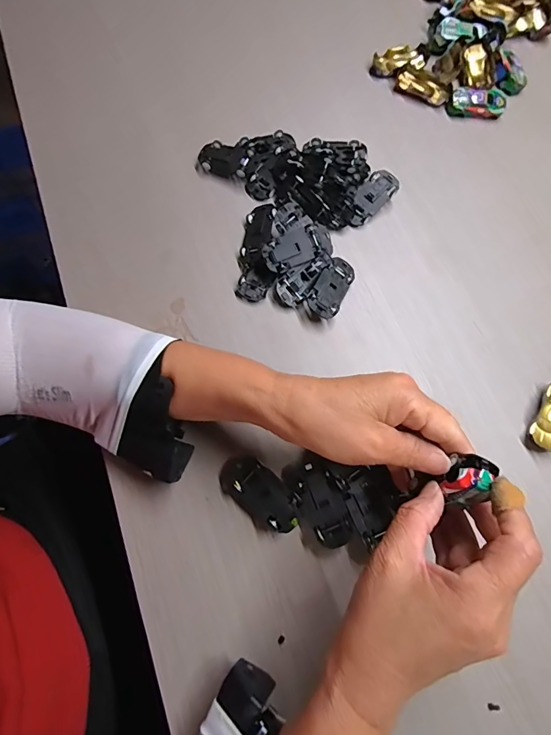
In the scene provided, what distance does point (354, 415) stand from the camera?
0.24 m

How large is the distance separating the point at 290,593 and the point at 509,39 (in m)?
0.68

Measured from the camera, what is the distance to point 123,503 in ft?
1.04

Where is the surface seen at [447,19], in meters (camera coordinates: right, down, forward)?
(0.205, -0.415, 0.469)

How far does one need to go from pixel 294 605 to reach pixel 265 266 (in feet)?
0.94

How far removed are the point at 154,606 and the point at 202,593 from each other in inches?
1.46

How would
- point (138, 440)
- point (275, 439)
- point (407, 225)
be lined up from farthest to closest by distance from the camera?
point (407, 225) > point (275, 439) > point (138, 440)

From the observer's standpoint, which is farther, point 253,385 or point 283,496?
point 283,496

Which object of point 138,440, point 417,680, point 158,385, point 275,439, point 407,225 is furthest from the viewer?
point 407,225

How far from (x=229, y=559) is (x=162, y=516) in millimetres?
64

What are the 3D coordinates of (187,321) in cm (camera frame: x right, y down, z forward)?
(-8.3, -4.3, 37.0)

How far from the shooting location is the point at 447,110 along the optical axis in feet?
1.49

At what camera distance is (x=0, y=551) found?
35.1 centimetres

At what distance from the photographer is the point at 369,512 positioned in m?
0.30

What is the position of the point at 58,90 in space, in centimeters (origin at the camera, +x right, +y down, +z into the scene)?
(-51.4, -65.5, 92.9)

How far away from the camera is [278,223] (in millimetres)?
379

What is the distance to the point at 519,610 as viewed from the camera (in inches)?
12.30

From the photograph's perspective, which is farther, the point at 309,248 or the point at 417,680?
the point at 309,248

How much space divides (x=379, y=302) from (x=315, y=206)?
4.49 inches

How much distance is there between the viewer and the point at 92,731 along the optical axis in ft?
1.35

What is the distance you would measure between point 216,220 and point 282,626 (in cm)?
36.0

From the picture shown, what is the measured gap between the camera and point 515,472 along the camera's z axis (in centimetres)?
33.7

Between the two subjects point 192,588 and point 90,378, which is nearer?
point 90,378
